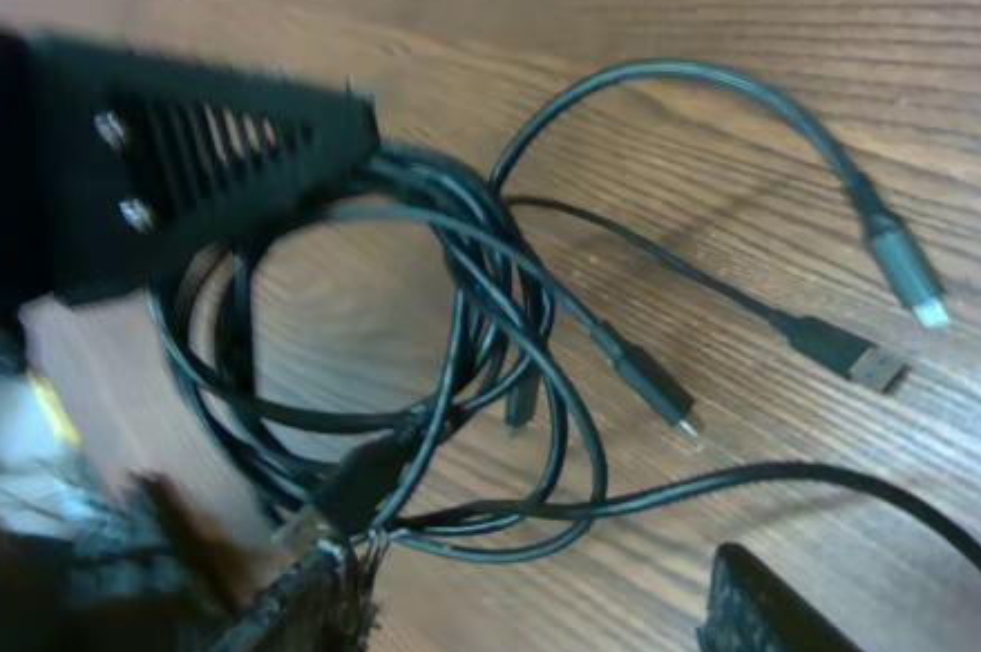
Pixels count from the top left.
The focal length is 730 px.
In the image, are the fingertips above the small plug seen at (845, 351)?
no
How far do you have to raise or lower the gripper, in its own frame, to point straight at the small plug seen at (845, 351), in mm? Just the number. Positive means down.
48
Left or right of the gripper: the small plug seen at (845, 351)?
right
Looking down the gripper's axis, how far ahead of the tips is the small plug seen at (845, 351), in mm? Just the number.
155
